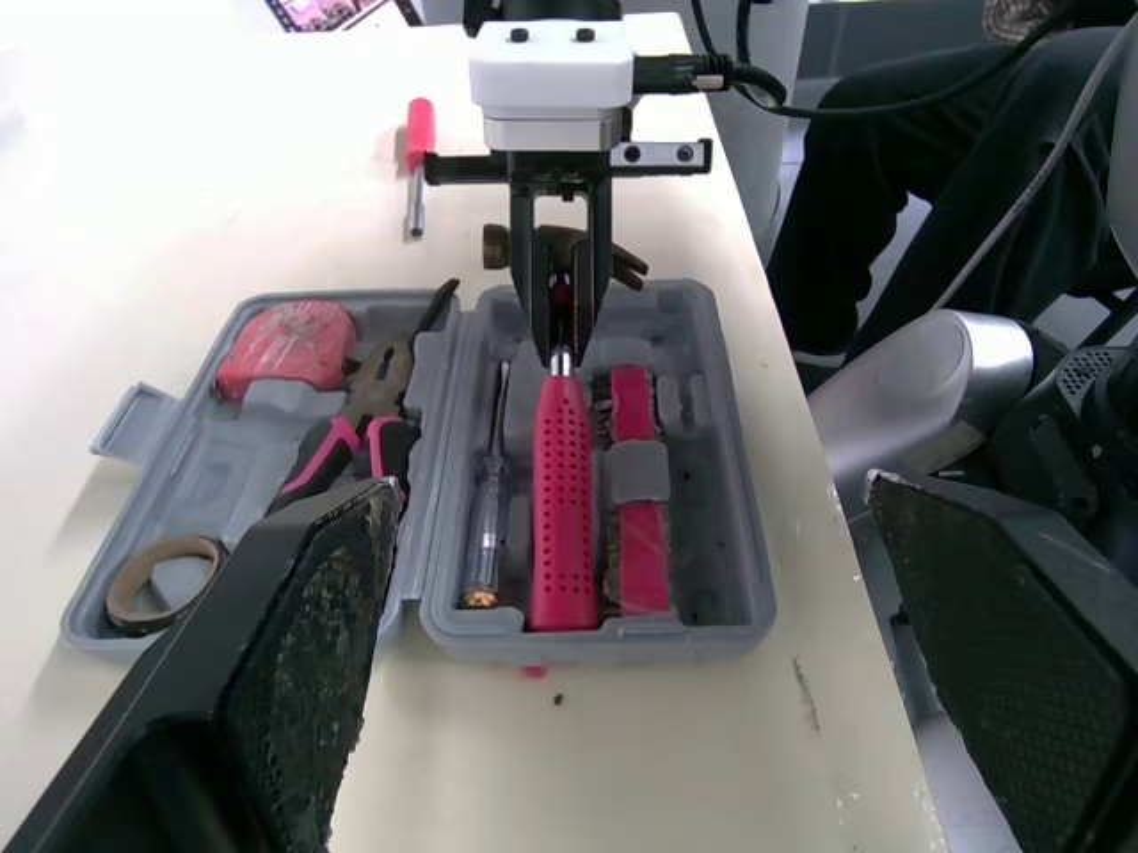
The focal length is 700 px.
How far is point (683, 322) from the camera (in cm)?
34.2
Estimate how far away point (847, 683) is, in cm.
23.4
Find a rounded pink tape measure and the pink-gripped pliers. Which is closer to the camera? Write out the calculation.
Rounded pink tape measure: pixel (276, 347), depth: about 33.9 cm
Pink-gripped pliers: pixel (354, 418), depth: about 30.7 cm
Depths: 30.7 < 33.9
Answer: pink-gripped pliers
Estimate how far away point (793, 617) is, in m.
0.25
